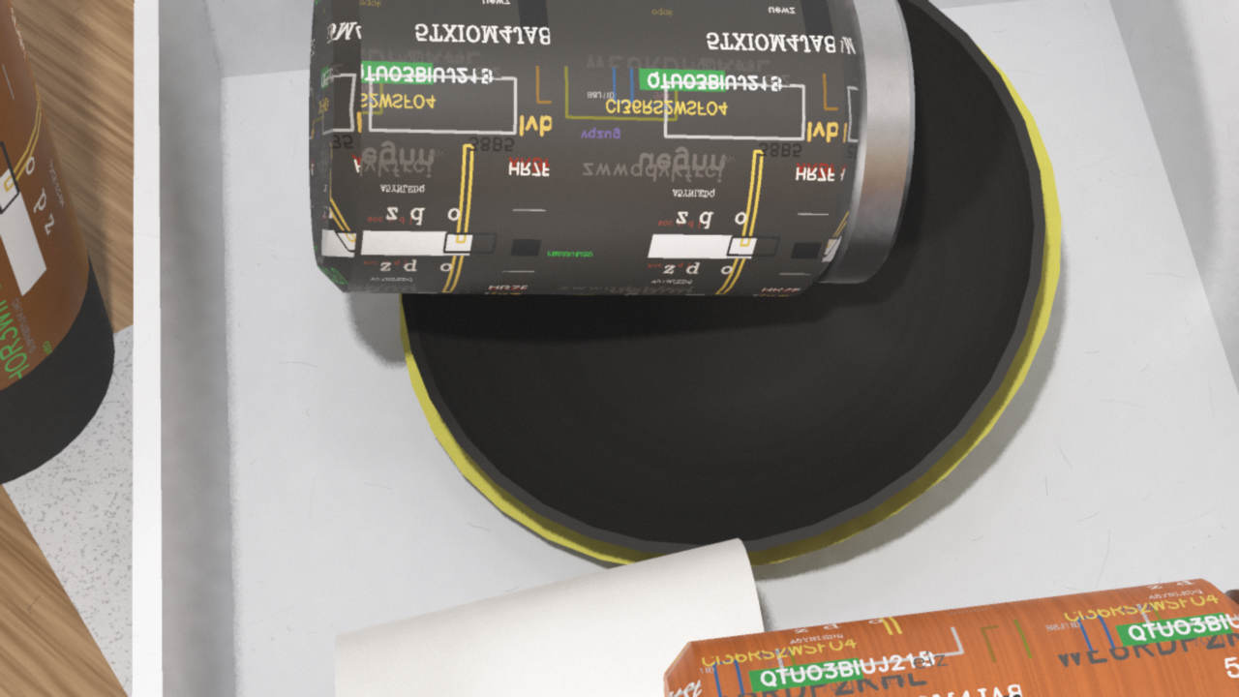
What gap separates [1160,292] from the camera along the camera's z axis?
0.710 meters

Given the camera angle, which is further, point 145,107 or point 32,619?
point 32,619

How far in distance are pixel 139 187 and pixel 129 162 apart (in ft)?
0.550

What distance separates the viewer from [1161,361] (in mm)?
695

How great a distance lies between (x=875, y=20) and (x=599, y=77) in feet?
0.248

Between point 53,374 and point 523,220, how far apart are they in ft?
0.520

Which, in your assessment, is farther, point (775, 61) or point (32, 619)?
point (32, 619)

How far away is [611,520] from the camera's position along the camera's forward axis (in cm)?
63.3

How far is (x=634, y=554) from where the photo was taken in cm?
64.3

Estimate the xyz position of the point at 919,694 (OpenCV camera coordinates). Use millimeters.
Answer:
(59, 68, 476)

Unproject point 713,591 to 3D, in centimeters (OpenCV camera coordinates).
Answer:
(2.2, 5.7, 56.0)

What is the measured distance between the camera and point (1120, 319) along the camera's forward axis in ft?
2.311

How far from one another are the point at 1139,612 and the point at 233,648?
26.0cm

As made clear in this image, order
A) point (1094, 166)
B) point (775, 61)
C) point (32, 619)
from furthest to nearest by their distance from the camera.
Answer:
point (1094, 166)
point (32, 619)
point (775, 61)

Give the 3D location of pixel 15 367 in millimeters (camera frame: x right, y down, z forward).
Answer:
(-162, 5, 647)

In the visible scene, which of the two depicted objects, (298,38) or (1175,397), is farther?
(298,38)

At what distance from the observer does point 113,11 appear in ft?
2.586

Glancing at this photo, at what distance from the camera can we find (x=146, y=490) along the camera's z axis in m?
0.535

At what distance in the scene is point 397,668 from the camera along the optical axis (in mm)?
559

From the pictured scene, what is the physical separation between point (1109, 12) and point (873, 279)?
0.169 metres

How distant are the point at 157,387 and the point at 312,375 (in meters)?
0.146

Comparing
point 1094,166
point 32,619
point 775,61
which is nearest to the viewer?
point 775,61

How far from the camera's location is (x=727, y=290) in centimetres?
62.2
